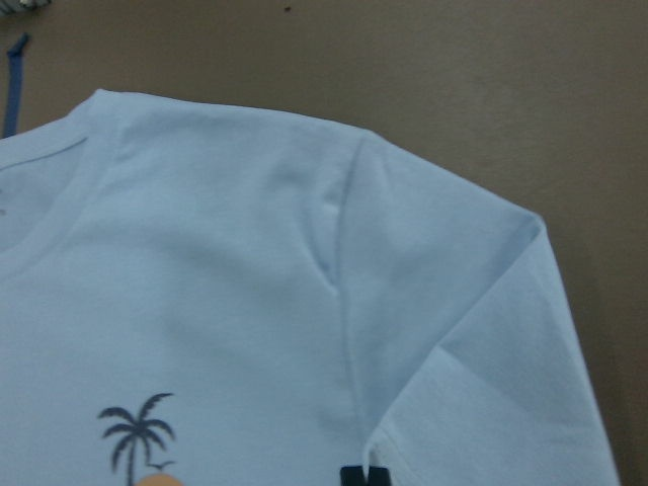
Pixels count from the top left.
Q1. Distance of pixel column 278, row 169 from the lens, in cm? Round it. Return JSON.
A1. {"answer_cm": 24}

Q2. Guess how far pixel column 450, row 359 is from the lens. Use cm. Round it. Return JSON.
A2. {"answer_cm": 19}

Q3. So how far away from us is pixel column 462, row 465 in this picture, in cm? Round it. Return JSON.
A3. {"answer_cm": 18}

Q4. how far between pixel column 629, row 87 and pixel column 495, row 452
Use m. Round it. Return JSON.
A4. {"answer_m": 0.17}

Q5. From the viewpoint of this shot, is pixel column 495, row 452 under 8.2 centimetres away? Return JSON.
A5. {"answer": false}

